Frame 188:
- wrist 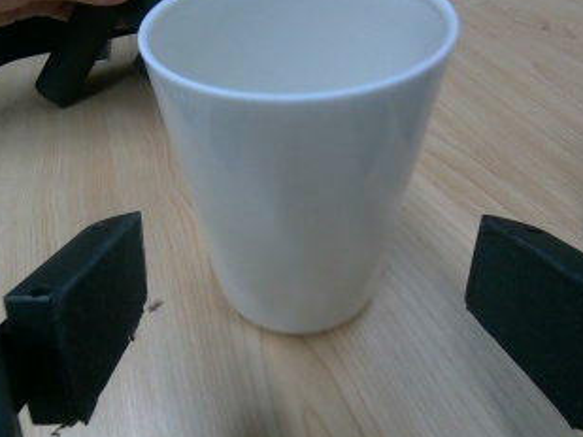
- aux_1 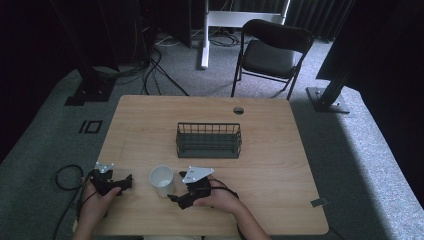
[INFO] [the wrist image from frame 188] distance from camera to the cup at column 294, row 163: 8.5 centimetres.
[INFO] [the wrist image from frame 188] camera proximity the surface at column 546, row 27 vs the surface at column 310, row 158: The surface at column 310, row 158.
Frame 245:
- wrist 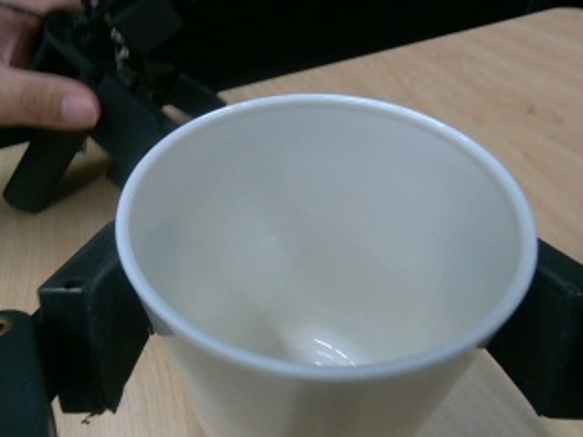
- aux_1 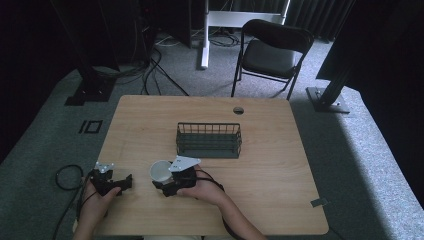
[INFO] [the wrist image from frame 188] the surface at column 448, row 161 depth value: 21.4 centimetres.
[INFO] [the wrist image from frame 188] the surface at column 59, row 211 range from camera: 19.6 centimetres.
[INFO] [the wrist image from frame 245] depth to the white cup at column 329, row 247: 12.8 centimetres.
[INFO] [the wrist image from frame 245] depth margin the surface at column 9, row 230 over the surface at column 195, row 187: 13.9 centimetres.
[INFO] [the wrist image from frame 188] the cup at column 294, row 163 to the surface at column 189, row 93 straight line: 2.5 centimetres.
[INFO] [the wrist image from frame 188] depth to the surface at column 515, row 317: 8.3 centimetres.
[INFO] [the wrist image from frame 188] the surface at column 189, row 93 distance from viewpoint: 7.7 centimetres.
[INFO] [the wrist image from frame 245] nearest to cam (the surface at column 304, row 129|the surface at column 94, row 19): The surface at column 304, row 129.
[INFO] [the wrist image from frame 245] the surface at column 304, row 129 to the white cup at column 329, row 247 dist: 4.3 centimetres.
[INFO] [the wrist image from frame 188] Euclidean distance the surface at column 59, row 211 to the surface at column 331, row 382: 15.2 centimetres.
